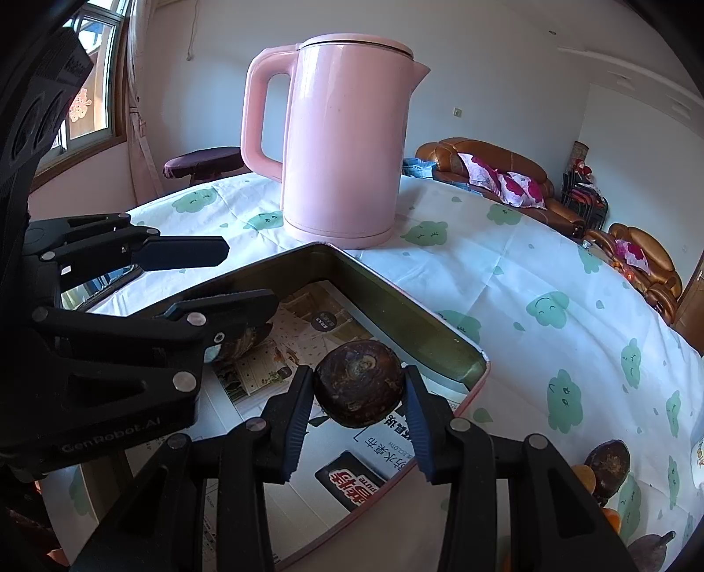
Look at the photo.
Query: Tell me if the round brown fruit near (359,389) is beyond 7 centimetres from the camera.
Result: yes
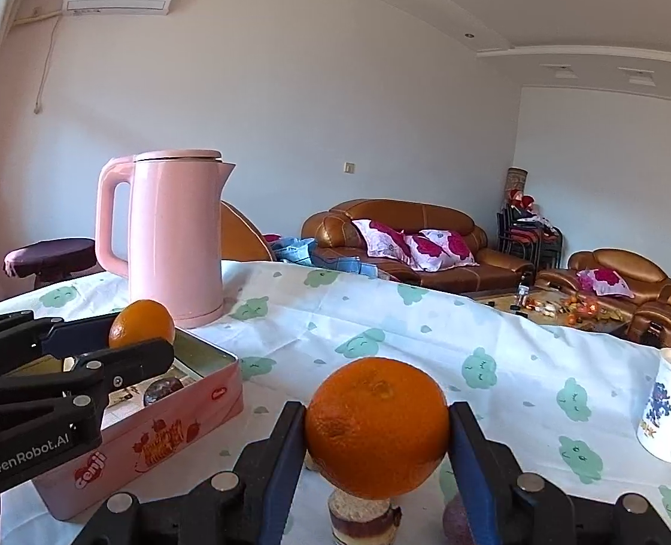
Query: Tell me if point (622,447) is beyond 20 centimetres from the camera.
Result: yes
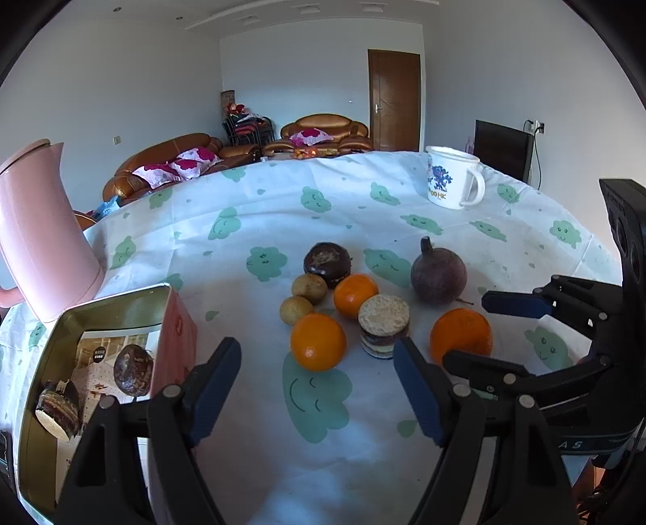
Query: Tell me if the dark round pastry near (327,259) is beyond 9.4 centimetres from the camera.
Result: yes
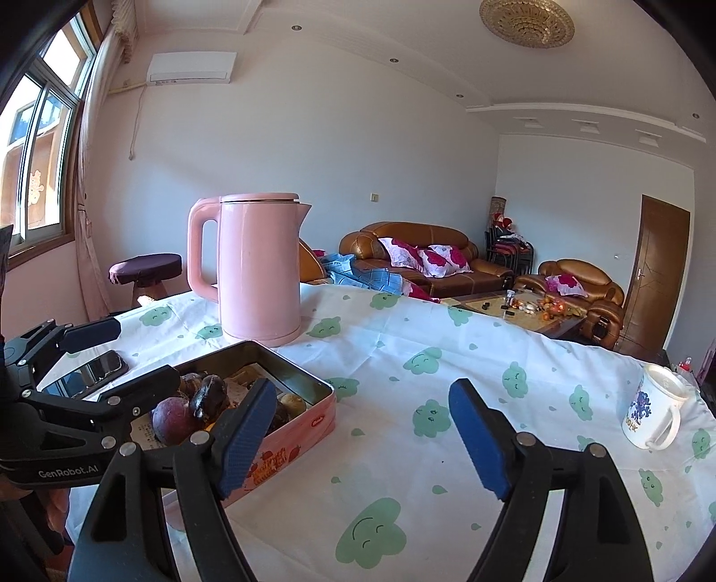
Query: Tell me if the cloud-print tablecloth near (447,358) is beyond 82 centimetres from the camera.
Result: no
